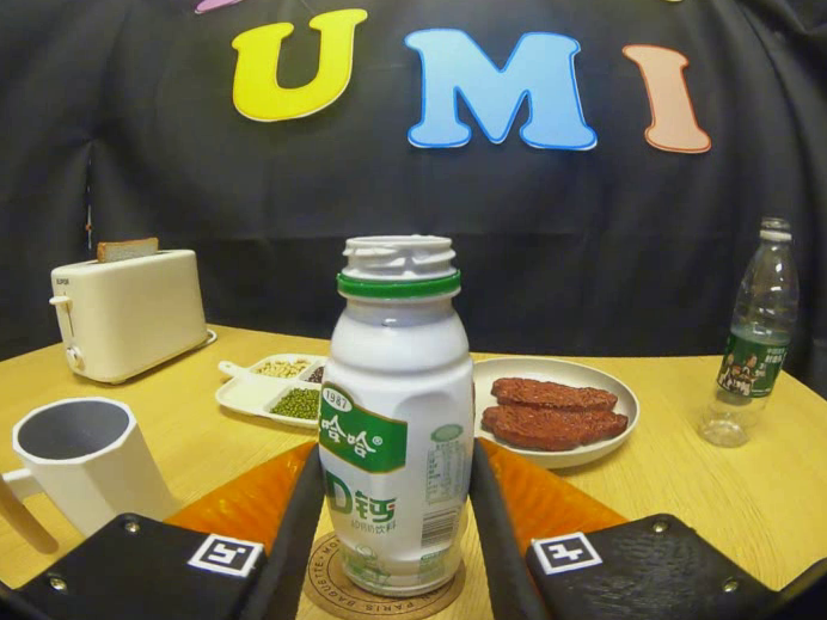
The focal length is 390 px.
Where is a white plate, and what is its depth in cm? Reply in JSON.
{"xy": [583, 446], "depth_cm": 25.7}
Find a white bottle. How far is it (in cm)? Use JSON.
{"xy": [396, 419], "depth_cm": 10.2}
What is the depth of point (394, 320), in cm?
10.7
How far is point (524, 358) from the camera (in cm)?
40.9
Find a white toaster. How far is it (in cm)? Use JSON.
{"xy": [128, 314], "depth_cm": 43.7}
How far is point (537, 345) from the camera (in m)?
0.70
